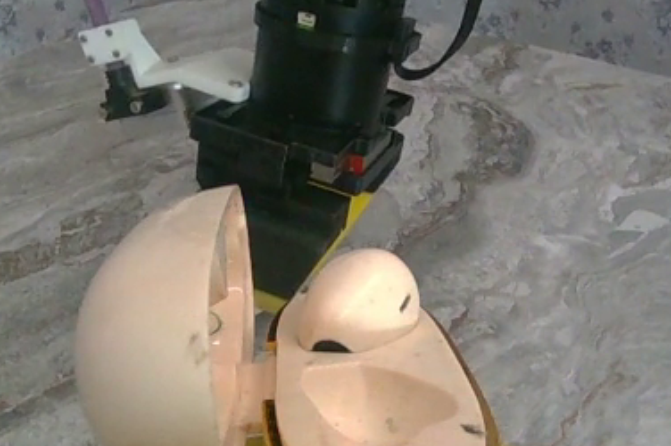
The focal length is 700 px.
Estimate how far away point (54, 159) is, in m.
0.455
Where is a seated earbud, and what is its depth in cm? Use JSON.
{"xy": [361, 304], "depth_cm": 6.9}
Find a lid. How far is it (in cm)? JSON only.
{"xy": [166, 318], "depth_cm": 5.7}
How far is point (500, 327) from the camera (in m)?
0.353
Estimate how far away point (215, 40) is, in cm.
61.0
